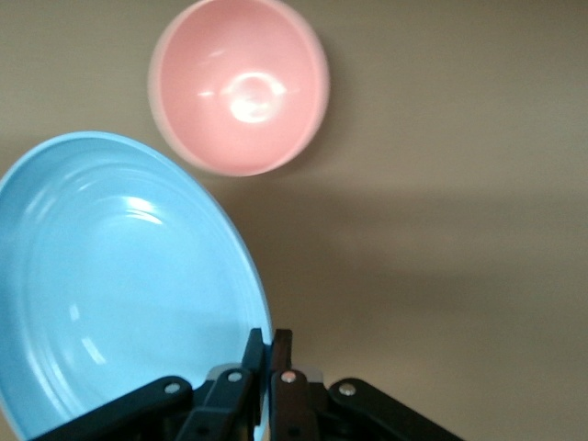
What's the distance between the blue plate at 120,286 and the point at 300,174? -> 19.6 centimeters
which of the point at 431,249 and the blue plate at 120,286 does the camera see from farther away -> the point at 431,249
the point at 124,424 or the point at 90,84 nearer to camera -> the point at 124,424
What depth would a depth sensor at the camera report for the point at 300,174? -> 33.5 centimeters
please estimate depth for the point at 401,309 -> 34.7 centimeters
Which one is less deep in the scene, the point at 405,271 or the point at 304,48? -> the point at 304,48
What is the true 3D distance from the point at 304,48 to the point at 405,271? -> 21.7 centimeters
